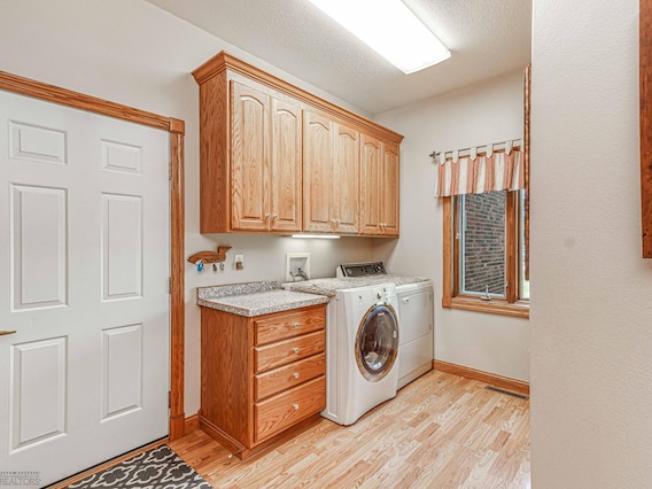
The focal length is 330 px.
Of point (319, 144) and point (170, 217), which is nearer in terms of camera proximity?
point (170, 217)

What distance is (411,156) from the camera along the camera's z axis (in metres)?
3.54

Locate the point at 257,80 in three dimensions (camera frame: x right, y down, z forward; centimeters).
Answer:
(-47, -113, 231)

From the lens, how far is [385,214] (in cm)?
344

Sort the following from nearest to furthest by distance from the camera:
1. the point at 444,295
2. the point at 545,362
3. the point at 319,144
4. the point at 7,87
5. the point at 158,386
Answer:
1. the point at 545,362
2. the point at 7,87
3. the point at 158,386
4. the point at 319,144
5. the point at 444,295

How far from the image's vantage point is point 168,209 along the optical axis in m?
2.24

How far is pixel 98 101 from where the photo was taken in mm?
1956

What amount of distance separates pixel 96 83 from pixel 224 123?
0.71m

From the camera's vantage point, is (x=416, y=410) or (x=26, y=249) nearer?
(x=26, y=249)

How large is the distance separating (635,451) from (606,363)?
19cm

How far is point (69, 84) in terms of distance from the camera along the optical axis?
1.88 metres

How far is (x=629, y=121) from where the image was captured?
0.73m

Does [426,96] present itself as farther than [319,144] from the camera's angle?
Yes

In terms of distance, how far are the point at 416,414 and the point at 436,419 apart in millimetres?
153

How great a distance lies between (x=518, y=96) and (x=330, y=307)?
2441 mm

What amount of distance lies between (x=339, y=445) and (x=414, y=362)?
1.22 meters

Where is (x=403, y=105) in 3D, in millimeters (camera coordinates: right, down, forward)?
(855, -1526, 3583)

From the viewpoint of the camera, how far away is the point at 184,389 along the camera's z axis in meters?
2.30

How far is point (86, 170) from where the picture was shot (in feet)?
6.36

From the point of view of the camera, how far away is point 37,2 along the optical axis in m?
1.80

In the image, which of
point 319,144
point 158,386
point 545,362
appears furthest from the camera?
point 319,144

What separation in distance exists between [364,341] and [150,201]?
1.76 meters

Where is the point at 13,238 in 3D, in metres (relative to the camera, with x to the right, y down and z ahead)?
(-1.56, -0.03, 1.73)
